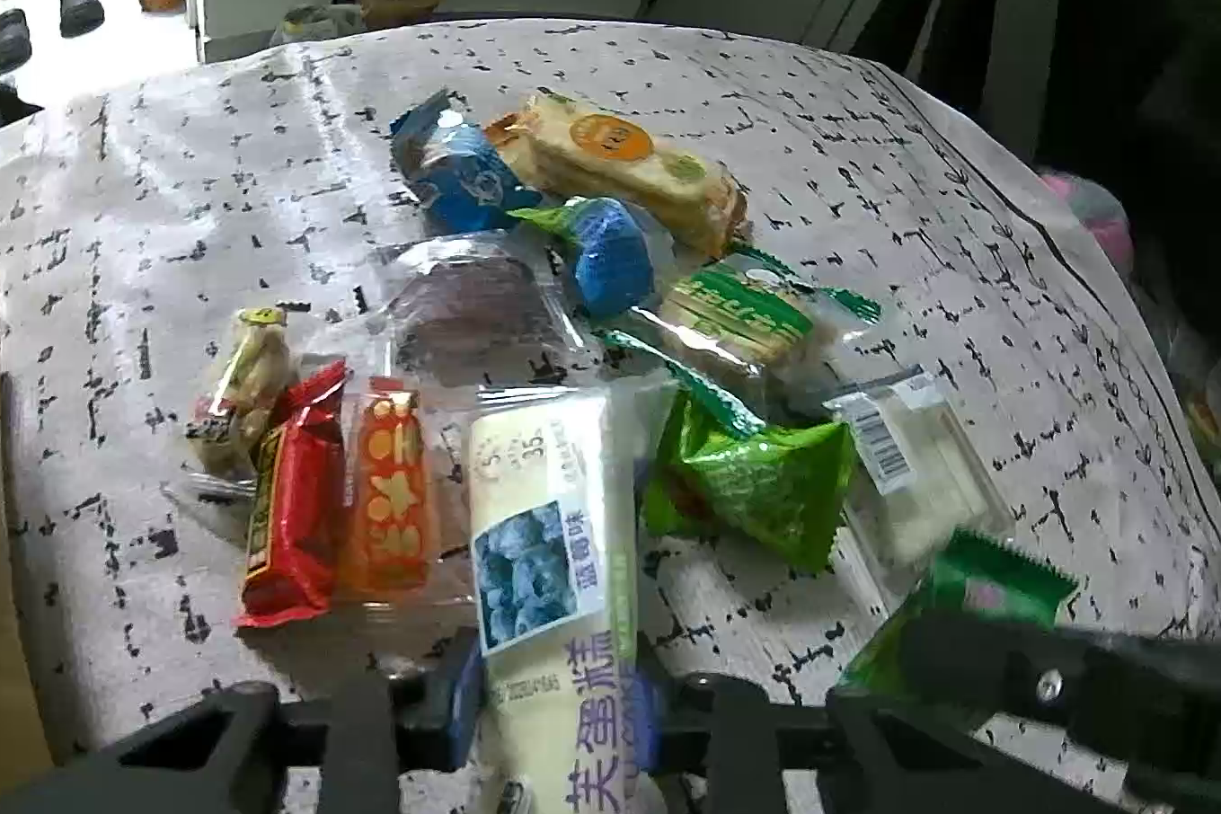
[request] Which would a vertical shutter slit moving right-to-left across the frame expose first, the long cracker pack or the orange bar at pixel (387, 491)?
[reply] the long cracker pack
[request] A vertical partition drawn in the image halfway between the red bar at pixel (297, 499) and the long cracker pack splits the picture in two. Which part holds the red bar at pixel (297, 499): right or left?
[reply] left
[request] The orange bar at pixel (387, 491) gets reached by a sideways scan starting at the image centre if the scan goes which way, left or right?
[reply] left
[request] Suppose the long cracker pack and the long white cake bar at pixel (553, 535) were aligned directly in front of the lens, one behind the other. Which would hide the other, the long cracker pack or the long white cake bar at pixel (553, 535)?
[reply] the long white cake bar
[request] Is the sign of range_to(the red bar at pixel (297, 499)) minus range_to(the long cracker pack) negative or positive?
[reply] negative
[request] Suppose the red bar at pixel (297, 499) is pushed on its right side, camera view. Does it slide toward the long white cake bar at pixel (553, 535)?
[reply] no
